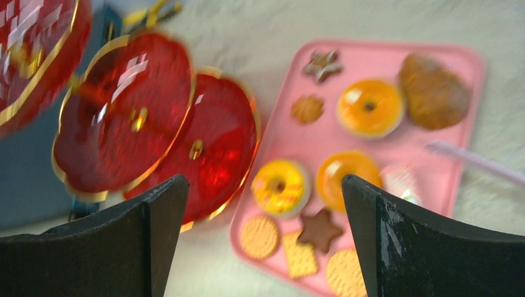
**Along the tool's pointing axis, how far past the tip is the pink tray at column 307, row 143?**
0.14 metres

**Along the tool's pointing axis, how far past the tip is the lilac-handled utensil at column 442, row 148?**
0.08 metres

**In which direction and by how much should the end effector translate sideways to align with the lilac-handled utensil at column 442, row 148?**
right by 0.17 metres

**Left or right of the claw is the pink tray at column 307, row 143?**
right

